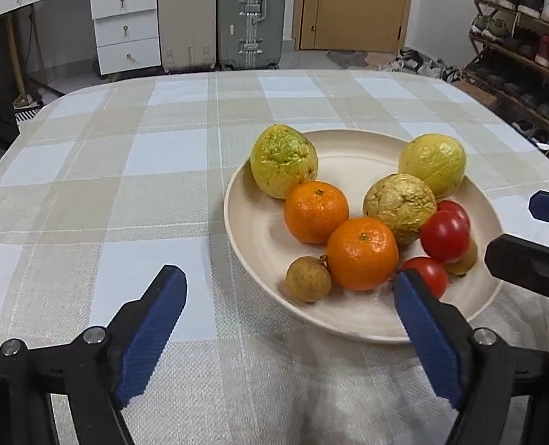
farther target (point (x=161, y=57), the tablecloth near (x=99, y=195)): point (x=161, y=57)
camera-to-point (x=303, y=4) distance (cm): 244
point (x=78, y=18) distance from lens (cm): 183
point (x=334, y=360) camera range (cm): 18
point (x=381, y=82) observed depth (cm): 52
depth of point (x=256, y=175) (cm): 26
